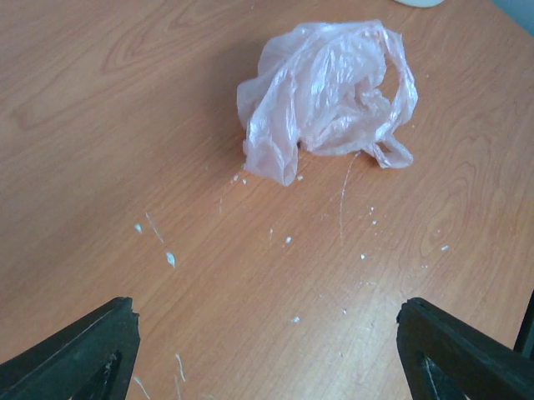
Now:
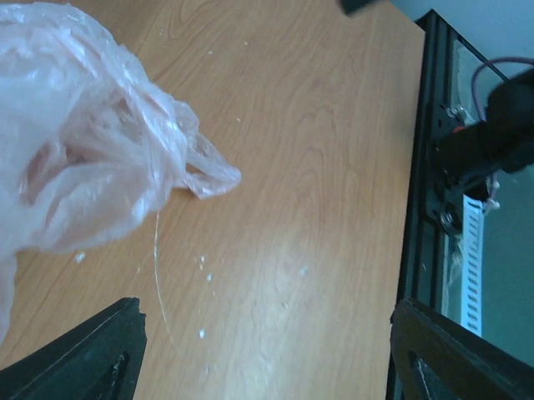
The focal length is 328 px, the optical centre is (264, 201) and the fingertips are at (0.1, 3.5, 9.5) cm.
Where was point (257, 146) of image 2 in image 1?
[423, 148]
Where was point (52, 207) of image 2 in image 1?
[326, 126]
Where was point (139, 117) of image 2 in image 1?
[401, 78]
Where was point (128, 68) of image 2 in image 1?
[402, 50]
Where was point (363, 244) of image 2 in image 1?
[501, 249]
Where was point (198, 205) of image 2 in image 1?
[376, 173]
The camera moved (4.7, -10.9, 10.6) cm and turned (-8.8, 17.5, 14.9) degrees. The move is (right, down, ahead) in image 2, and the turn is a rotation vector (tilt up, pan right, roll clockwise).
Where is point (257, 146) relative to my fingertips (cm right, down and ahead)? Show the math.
Match in image 1: (423, 148)
Lens distortion: small
Without the rotation = (423, 148) rotated by (8.8, -17.5, -14.9) degrees = (293, 76)
Shift in y = 76 - 146 = -70 px
Pixels from centre = 76 - 201 = -125 px
Depth = (focal length * move down - pixels from centre * move ahead) / shift = (328 * (-10.9) - (-125) * 10.6) / (-70) = (-3575.2 - (-1325)) / (-70) = -2250.2 / (-70) = 32.1 cm
Right of the camera = (x - centre x) * depth / focal length = (257 - 264) * 32.1 / 328 = -0.7 cm
Down from the camera = (y - centre y) * depth / focal length = (146 - 201) * 32.1 / 328 = -5.4 cm
Offset = (right, down, depth) - fingertips = (-0.7, -5.4, 32.1) - (0.1, 3.5, 9.5) = (-0.8, -8.9, 22.6) cm
Would the fingertips close on that exact spot? no
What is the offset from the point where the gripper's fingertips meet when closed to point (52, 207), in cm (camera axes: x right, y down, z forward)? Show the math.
Match in image 1: (326, 126)
Lens distortion: small
Without the rotation = (326, 126) rotated by (8.8, -17.5, -14.9) degrees = (197, 70)
Shift in x = 197 - 52 = 145 px
Pixels from centre = 197 - 264 = -67 px
Depth = (focal length * move right - pixels from centre * move ahead) / shift = (328 * 4.7 - (-67) * 10.6) / 145 = (1541.6 - (-710.2)) / 145 = 2251.8 / 145 = 15.5 cm
Right of the camera = (x - centre x) * depth / focal length = (52 - 264) * 15.5 / 328 = -10.0 cm
Down from the camera = (y - centre y) * depth / focal length = (207 - 201) * 15.5 / 328 = 0.3 cm
Offset = (right, down, depth) - fingertips = (-10.0, 0.3, 15.5) - (0.1, 3.5, 9.5) = (-10.1, -3.2, 6.0) cm
Would the fingertips close on that exact spot? no
